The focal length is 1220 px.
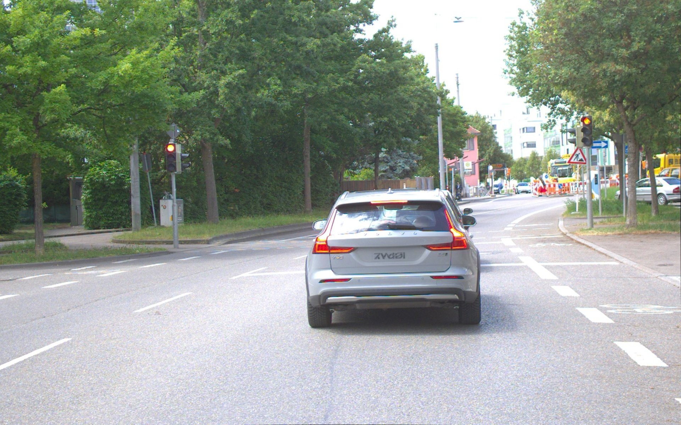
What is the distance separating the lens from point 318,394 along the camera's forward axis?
9.11m

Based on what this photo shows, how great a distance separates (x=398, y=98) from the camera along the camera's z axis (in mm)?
56259

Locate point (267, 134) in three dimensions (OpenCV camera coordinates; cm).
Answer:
(-330, -340, 5656)

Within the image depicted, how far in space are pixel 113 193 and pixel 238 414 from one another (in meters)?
43.9

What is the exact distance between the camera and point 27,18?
30226 millimetres

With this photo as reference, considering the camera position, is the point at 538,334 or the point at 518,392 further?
the point at 538,334

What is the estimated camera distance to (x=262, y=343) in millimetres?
12351

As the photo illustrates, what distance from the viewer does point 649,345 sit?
11.7 metres

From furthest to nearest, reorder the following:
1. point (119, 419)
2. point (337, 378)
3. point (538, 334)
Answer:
point (538, 334)
point (337, 378)
point (119, 419)

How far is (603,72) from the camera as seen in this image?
29.7 metres

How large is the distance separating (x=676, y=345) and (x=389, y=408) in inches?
175

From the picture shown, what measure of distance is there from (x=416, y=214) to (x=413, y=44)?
4462 centimetres

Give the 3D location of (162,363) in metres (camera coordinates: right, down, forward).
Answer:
(-1.61, 1.41, 11.13)

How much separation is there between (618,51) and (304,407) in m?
23.2

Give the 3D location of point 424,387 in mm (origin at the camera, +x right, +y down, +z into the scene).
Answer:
(655, 1360, 9269)

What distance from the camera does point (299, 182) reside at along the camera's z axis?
210ft

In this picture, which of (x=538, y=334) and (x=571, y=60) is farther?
(x=571, y=60)

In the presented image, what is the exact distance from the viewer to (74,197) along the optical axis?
6112cm

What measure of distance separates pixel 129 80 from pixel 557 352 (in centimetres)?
2145

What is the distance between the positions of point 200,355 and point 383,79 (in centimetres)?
4379

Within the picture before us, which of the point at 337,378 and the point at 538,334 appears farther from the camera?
the point at 538,334

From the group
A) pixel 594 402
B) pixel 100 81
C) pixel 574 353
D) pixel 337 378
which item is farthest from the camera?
pixel 100 81

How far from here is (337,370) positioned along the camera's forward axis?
10.1 metres
